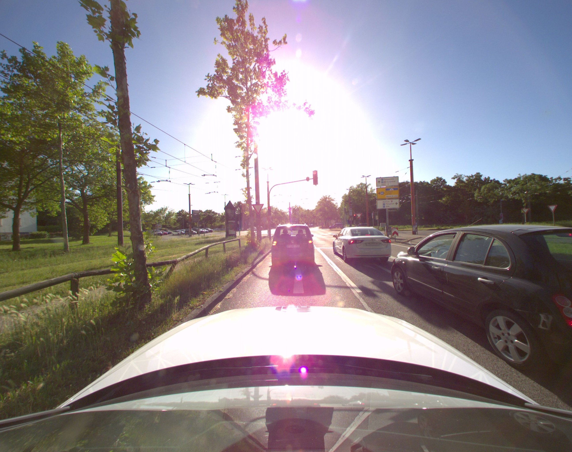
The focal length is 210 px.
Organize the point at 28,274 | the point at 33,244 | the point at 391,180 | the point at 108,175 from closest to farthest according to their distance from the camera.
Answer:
the point at 28,274
the point at 391,180
the point at 108,175
the point at 33,244

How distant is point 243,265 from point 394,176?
65.6 ft

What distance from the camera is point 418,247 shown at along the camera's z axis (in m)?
4.25

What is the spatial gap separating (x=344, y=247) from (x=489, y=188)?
51.2 m

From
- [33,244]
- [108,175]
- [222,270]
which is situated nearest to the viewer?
[222,270]

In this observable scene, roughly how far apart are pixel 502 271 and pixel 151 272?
5204 mm

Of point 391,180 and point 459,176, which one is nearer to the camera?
point 391,180

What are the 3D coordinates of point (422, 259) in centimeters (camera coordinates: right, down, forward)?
(242, 63, 392)

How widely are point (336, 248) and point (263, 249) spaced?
4.41 m

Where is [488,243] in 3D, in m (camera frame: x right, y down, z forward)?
(2.54, 0.24, 2.74)

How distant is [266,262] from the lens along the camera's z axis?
924cm

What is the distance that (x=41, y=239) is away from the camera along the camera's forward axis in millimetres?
32520

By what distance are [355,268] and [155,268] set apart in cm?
608

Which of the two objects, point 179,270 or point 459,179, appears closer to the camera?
point 179,270

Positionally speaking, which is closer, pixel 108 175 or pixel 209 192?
pixel 209 192

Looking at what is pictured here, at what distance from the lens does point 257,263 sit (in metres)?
8.59

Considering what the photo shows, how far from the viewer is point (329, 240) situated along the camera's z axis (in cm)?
2308

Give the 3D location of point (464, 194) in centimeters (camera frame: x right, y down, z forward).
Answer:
(5002, -863, 6134)

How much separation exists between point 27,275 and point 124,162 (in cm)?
680

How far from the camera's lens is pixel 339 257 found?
1031 cm

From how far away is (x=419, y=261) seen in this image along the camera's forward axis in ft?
13.0

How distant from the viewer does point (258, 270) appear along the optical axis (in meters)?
7.42

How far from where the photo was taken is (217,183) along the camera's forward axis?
22101 mm
